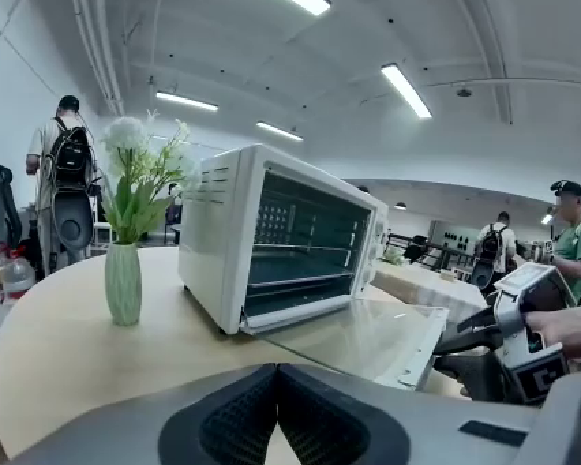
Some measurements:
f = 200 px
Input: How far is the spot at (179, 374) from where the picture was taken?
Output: It's 19.6 centimeters away.
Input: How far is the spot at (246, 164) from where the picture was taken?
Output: It's 24.0 centimeters away.
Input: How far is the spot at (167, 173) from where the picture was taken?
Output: It's 25.0 centimeters away.
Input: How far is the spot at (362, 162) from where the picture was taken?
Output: It's 513.4 centimeters away.
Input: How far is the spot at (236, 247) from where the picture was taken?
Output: It's 24.9 centimeters away.
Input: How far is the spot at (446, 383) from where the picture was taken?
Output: It's 24.5 centimeters away.
